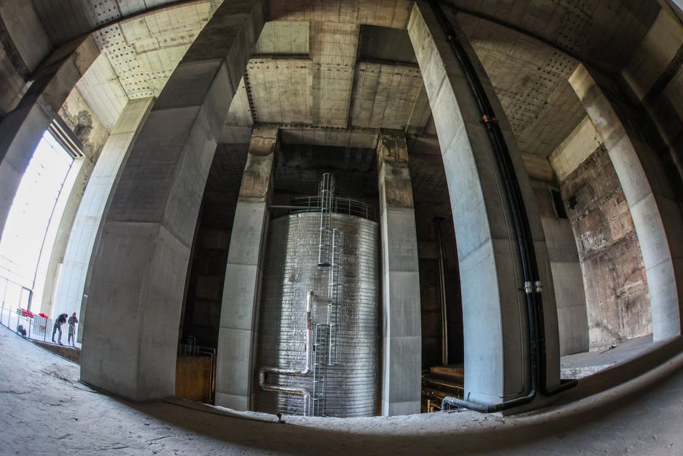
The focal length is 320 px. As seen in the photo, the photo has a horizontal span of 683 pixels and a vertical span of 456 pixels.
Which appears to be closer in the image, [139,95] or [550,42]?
[550,42]

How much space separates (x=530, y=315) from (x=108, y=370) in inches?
223

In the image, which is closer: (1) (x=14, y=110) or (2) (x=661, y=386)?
(2) (x=661, y=386)

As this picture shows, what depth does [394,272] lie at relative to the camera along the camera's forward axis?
10.9 meters

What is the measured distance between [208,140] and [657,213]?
10.0 metres

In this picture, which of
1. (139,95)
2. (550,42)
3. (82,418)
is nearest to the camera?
(82,418)

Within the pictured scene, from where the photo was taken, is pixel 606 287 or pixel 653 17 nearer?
pixel 653 17

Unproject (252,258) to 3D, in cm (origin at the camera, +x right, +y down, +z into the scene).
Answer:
(-309, 107, 1112)

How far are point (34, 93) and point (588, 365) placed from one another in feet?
47.5

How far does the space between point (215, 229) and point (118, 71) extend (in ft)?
29.6

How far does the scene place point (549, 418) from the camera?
3.59m

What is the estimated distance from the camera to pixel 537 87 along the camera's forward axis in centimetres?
1045

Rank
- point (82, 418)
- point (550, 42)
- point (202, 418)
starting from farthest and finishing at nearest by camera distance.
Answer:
1. point (550, 42)
2. point (202, 418)
3. point (82, 418)

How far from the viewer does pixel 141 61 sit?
989 cm

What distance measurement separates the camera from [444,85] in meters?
6.74

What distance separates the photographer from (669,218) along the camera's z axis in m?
7.72

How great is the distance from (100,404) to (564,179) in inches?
620

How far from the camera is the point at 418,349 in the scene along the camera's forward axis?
33.9ft

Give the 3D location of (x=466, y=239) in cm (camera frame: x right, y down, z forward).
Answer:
(213, 21, 555)

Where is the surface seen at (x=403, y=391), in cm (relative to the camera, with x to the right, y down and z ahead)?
(191, 508, 992)

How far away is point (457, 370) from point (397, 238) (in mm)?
6140

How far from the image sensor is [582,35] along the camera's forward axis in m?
8.98

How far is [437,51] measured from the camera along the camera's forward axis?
23.3 feet
